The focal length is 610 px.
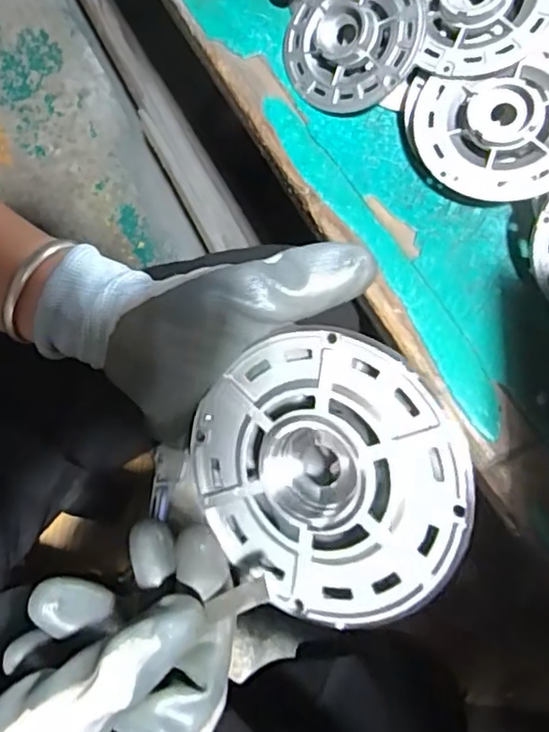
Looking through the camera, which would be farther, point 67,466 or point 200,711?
point 67,466

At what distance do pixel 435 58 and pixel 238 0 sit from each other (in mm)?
185

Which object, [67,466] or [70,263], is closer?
[70,263]

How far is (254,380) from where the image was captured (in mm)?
272

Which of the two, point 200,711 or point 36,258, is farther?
point 36,258

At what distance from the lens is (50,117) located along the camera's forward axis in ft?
3.889

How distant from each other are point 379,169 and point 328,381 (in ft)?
0.844

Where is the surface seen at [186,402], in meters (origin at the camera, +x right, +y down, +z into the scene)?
(-0.042, 0.013, 0.280)

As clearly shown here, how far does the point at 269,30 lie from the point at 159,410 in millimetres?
359

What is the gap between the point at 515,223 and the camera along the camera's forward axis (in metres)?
0.454

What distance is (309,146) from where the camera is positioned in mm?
453

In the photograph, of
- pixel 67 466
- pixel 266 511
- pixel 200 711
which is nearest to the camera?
pixel 200 711

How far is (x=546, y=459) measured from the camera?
1.397 feet

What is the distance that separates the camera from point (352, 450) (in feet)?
0.832

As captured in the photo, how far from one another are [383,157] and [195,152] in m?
0.632

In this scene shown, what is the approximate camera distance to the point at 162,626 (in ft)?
0.777

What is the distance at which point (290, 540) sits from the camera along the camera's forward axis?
10.56 inches

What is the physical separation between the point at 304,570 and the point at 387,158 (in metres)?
0.311

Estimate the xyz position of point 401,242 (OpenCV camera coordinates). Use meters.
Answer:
(0.088, -0.094, 0.446)

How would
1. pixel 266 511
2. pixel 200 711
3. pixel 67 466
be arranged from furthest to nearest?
1. pixel 67 466
2. pixel 266 511
3. pixel 200 711

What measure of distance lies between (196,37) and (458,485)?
418 mm

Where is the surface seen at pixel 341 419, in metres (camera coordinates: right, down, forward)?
(0.024, 0.017, 0.256)

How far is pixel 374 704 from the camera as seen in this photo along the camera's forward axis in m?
0.497
